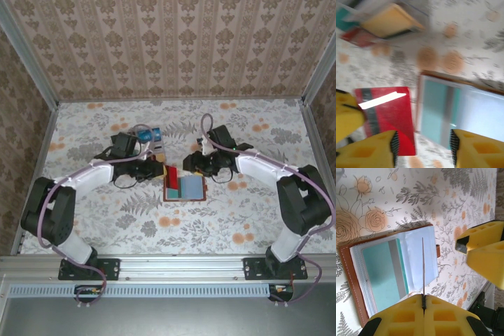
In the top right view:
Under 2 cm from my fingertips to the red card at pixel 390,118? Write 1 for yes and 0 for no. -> 0
